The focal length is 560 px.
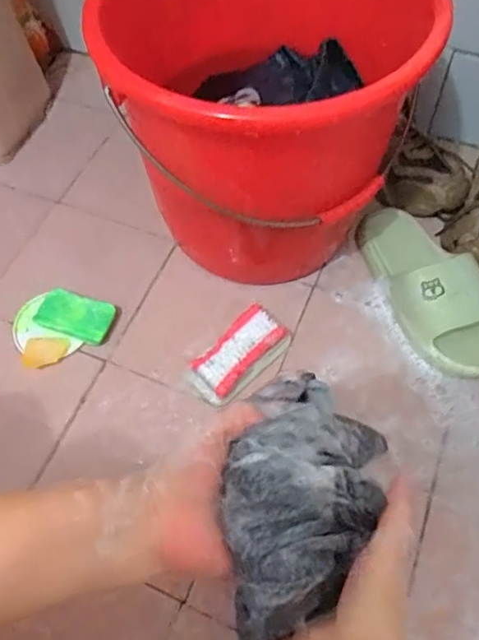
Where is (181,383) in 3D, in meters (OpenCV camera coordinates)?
(-0.069, 0.076, 0.669)

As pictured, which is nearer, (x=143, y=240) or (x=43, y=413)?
(x=43, y=413)

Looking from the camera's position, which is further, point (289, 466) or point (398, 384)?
point (398, 384)

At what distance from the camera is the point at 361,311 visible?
0.72 metres

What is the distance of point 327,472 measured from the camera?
36.1 cm

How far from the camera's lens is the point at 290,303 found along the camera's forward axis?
72.9cm

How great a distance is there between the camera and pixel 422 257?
2.385 feet

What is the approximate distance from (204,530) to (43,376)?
0.41m

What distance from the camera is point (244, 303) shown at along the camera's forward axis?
733mm

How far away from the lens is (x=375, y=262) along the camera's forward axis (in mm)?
745

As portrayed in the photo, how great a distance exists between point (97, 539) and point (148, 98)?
1.137 feet

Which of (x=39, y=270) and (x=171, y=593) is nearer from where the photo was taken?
(x=171, y=593)

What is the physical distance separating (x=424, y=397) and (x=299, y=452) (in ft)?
1.17

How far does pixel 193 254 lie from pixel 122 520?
0.44m

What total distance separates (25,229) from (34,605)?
1.955 ft

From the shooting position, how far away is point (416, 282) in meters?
0.68

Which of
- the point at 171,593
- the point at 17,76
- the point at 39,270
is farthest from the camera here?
the point at 17,76

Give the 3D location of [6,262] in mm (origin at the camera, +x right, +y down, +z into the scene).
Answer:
(-327, -80, 767)

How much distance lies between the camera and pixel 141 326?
726 millimetres

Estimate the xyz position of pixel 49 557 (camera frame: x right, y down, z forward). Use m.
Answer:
(-0.104, 0.130, 0.308)

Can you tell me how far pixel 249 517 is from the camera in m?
0.34

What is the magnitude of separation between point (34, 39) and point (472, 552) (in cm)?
97.5

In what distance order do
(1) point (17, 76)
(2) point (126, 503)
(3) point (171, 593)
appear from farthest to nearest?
(1) point (17, 76), (3) point (171, 593), (2) point (126, 503)
